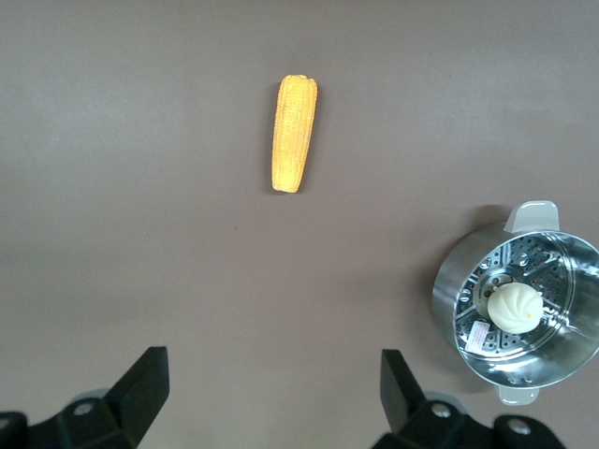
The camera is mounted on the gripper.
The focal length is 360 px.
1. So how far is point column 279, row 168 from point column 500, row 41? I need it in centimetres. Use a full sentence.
Going straight from point column 279, row 168 to point column 500, row 41 covers 36.4 centimeters.
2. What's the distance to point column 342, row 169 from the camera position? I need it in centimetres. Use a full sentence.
The depth at point column 342, row 169 is 53.4 centimeters.
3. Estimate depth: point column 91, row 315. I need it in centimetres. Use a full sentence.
In camera coordinates, point column 91, row 315 has a depth of 55.5 centimeters.
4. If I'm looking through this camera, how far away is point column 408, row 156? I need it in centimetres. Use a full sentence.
The distance between the lens and point column 408, row 156 is 53.6 centimeters.
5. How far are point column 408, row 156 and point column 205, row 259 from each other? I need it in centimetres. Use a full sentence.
distance from point column 408, row 156 to point column 205, row 259 is roughly 34.1 centimeters
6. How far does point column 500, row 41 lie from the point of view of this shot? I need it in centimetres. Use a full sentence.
The camera is separated from point column 500, row 41 by 51.1 centimeters.
